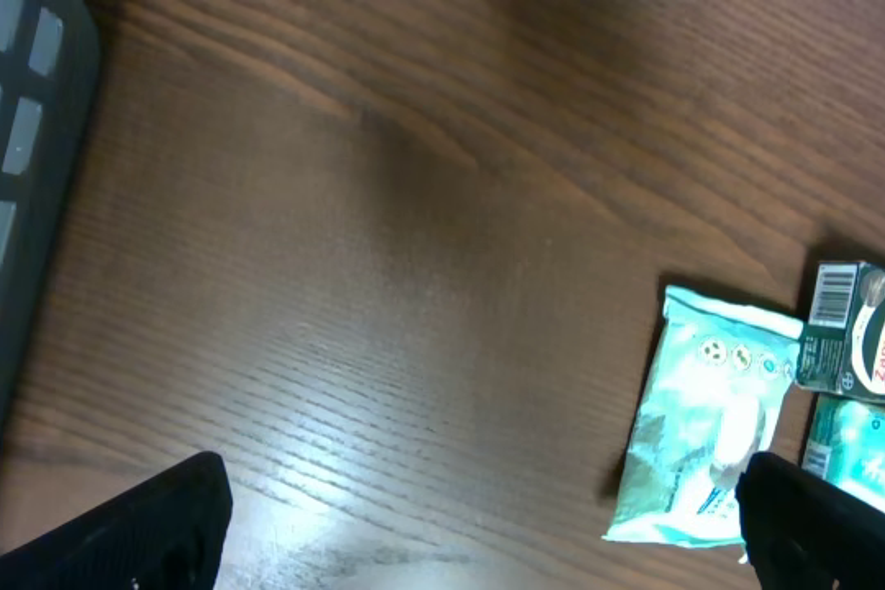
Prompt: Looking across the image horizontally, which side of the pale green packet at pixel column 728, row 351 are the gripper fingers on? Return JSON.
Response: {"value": "left"}

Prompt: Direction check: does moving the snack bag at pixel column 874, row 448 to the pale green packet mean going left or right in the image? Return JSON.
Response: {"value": "left"}

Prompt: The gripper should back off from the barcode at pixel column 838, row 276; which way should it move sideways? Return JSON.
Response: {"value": "left"}

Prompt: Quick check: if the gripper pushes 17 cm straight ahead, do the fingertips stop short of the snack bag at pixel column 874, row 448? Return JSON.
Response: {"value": false}

